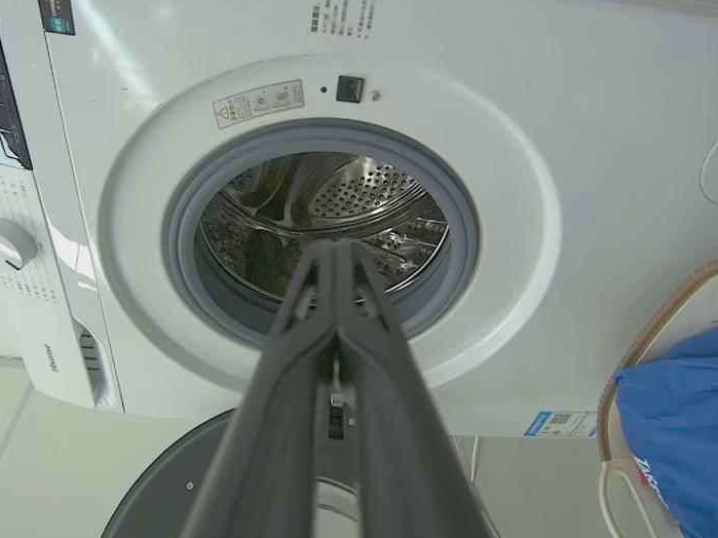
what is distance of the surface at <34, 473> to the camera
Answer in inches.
~47.7 in.
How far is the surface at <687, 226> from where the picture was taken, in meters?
~0.534 m.
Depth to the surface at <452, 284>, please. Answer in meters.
~0.597 m.
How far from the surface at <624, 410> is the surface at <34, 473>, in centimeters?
~129.6 cm.
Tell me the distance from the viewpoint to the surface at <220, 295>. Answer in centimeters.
~62.2 cm.
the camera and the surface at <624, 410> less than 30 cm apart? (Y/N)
N.
